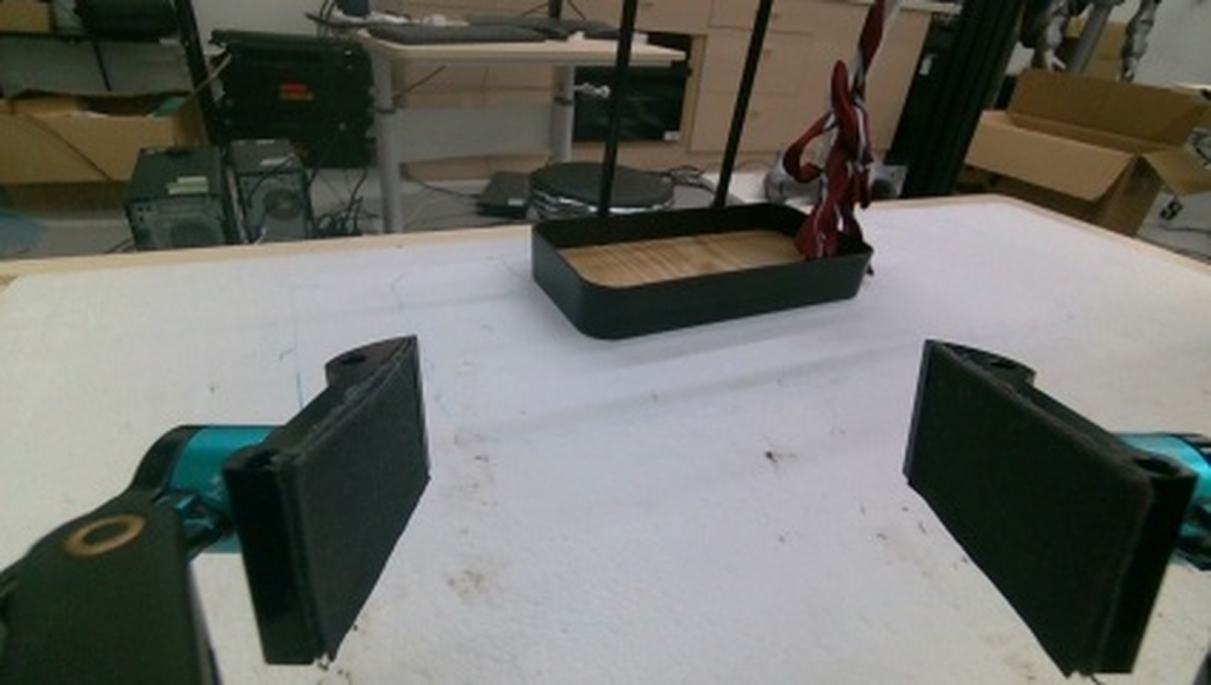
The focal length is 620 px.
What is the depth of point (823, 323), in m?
0.369
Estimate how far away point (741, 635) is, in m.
0.181
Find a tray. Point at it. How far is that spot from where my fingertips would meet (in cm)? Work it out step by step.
Where the fingertips would meet: at (658, 384), depth ≈ 11.4 cm
Tray: at (701, 292), depth ≈ 33.6 cm
Forward = object depth − fingertip depth = 33.6 − 11.4 = 22.2 cm
Right of the fingertips ≈ 4.2 cm
Down from the fingertips ≈ -3.5 cm
Straight-line distance = √(forward² + right² + down²) = √(22.2² + 4.2² + (-3.5)²) = 22.9 cm
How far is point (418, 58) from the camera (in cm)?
144.2
